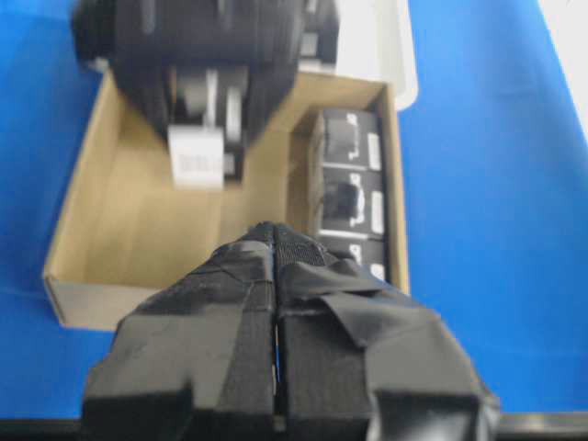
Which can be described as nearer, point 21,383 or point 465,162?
point 21,383

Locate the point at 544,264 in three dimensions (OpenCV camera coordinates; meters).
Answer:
(0.217, 0.039, 0.486)

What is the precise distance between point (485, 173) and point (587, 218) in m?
0.097

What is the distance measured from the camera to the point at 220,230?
45.8 centimetres

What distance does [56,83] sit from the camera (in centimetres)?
52.2

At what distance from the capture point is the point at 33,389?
1.218ft

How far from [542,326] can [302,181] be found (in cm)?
22.2

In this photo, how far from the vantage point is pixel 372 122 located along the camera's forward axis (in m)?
0.477

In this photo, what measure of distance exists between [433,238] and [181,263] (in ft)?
0.677

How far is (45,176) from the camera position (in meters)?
0.463

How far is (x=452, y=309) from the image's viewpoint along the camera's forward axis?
0.449 meters

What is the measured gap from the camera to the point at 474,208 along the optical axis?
1.671ft

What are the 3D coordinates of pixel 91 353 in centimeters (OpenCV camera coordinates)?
(-12.8, 9.1, 39.0)

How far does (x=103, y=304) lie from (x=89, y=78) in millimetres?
252

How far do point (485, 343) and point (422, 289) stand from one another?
0.198 ft

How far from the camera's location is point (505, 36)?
65.8 cm

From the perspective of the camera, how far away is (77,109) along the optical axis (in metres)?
0.507

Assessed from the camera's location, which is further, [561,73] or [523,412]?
[561,73]

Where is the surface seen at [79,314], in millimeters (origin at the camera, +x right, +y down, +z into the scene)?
(-133, 64, 381)

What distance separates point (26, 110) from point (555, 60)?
0.549m
